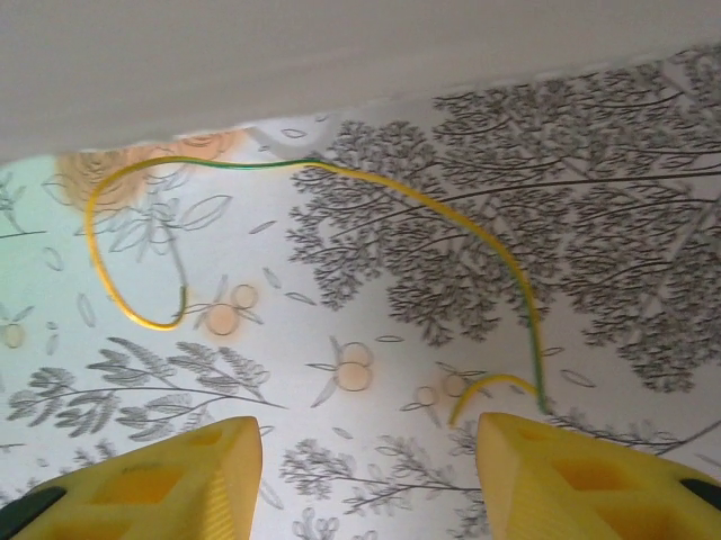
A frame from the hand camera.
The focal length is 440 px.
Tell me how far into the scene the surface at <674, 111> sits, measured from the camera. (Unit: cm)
11.7 cm

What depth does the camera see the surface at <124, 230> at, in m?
0.156 m

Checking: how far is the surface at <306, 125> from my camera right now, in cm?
14.1 cm

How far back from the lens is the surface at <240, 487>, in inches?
3.2 in

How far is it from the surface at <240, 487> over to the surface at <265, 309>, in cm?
6.7 cm

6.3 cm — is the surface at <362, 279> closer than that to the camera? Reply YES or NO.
NO

